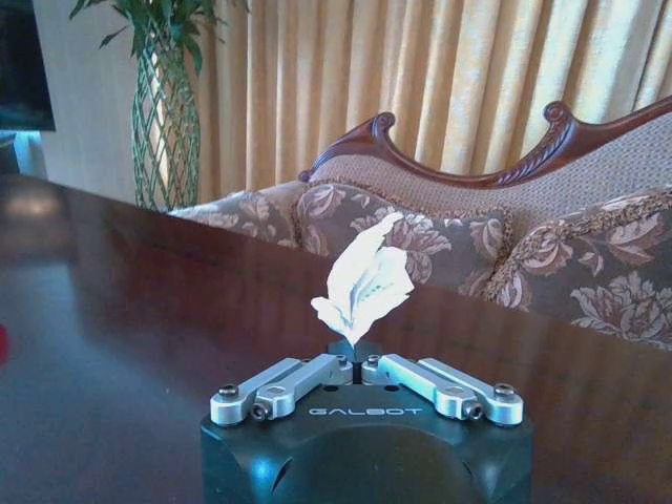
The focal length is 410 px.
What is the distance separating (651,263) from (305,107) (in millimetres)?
1797

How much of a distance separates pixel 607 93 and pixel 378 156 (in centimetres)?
90.5

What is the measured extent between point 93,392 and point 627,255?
1.156 m

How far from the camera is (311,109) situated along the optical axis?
2.279 meters

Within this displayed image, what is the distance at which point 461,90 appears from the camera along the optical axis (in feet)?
6.017

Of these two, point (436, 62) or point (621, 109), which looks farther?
point (436, 62)

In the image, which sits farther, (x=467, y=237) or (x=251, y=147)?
(x=251, y=147)

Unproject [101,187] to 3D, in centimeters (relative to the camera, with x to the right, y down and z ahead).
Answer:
(-140.1, -40.7, 249.0)

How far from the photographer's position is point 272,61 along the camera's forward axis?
2266mm

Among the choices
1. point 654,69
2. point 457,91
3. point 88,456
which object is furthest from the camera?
point 457,91

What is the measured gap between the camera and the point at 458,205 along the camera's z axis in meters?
1.363

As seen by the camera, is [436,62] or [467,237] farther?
[436,62]

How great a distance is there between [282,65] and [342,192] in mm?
1195

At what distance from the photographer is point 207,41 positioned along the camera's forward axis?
2348mm

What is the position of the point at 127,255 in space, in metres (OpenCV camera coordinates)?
(-0.173, 0.001, 0.347)

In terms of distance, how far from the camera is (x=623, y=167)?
3.793ft

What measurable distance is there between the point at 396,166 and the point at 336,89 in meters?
0.853

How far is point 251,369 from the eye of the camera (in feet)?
0.719

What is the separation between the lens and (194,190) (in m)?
2.020

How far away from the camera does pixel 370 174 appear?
149.8 centimetres

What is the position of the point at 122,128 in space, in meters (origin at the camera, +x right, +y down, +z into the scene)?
(-1.290, -0.777, 2.522)

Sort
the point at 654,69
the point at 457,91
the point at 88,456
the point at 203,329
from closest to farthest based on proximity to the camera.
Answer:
the point at 88,456
the point at 203,329
the point at 654,69
the point at 457,91

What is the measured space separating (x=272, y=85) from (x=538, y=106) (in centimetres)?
138.9
